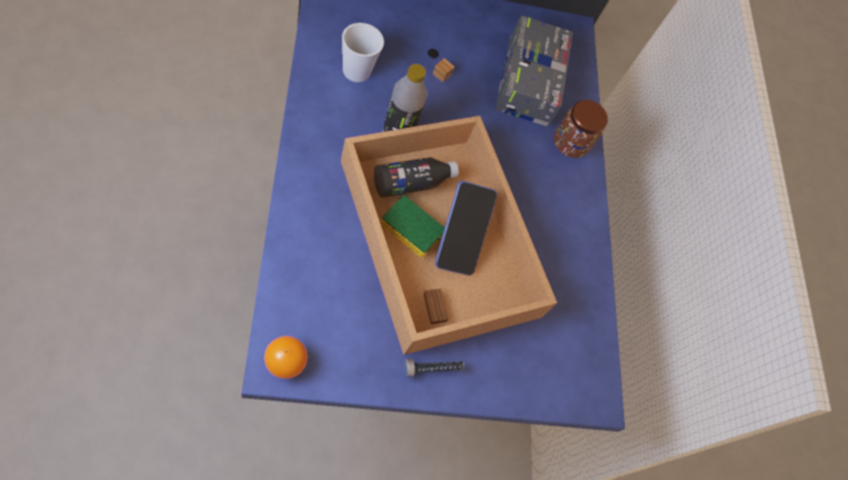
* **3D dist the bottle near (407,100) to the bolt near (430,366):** 0.45 m
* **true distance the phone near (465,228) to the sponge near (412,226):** 0.09 m
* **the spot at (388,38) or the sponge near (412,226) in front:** the sponge near (412,226)
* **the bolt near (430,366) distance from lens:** 1.19 m
